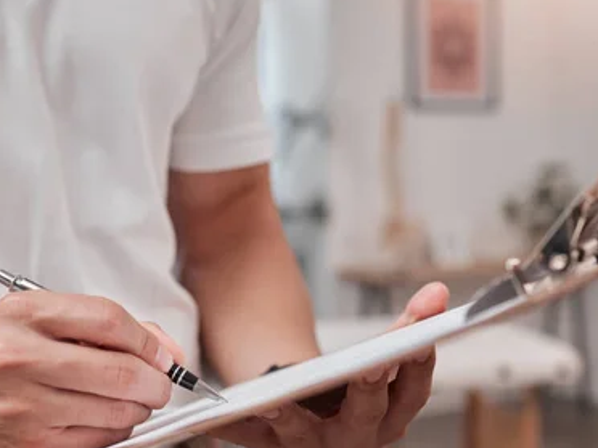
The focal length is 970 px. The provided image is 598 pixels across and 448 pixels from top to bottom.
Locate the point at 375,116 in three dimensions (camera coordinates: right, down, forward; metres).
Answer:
(0.35, -0.50, 4.50)

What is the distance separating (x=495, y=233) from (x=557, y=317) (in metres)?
0.53

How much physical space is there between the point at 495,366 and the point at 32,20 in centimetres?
195

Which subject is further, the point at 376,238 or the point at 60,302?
the point at 376,238

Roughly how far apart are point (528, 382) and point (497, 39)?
2.69 m

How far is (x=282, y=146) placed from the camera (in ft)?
15.2

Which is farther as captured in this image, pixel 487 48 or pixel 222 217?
pixel 487 48

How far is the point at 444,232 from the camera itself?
458 centimetres

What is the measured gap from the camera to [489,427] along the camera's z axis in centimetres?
259

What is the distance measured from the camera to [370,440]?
24.7 inches

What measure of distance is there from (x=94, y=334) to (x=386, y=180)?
405 cm

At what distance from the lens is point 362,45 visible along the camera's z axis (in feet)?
14.6

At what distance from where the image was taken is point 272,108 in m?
4.76

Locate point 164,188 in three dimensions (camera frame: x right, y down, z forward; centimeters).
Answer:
(-11, -3, 80)

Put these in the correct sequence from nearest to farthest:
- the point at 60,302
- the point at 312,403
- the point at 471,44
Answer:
the point at 60,302 → the point at 312,403 → the point at 471,44

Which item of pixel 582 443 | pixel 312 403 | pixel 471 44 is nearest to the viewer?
pixel 312 403

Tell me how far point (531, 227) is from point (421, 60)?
929 mm

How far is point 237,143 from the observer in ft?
2.78

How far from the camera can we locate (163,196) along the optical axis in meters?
0.78

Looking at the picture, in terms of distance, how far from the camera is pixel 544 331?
15.9 ft

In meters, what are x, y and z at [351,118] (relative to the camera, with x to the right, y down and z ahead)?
(0.24, -0.48, 4.46)

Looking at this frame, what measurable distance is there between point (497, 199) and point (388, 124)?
0.71 metres
